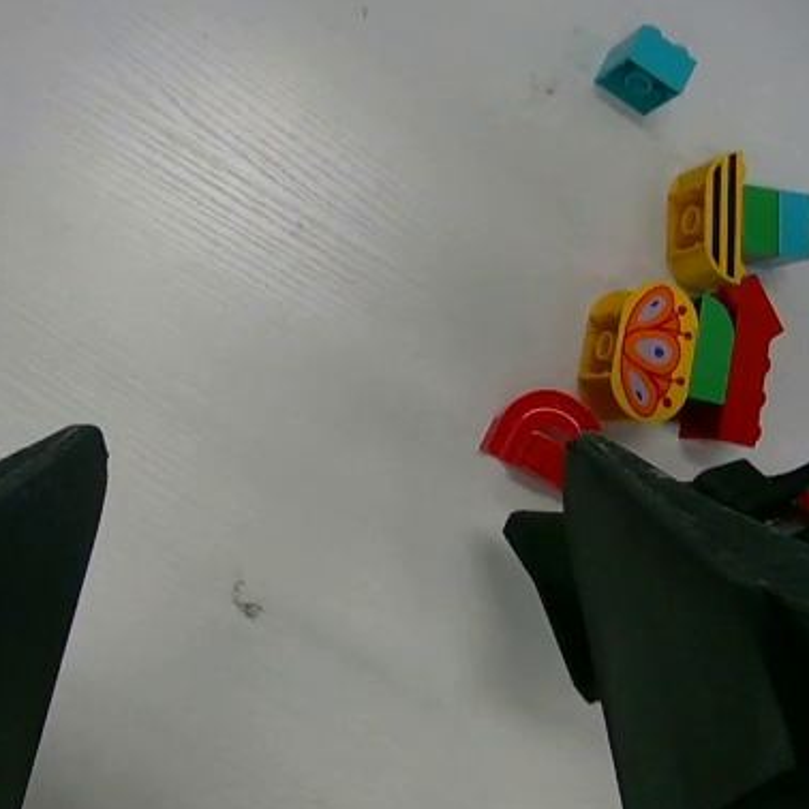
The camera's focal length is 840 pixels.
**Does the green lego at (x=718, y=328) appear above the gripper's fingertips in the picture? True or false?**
True.

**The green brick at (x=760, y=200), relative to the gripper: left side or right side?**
Right.

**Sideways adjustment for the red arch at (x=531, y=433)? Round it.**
Right: 8 centimetres.

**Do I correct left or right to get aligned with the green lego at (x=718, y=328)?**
Right.

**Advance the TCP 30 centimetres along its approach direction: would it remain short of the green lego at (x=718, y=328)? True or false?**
False.

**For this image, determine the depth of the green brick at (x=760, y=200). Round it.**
About 39 centimetres.

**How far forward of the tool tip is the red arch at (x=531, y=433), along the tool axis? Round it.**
About 13 centimetres.

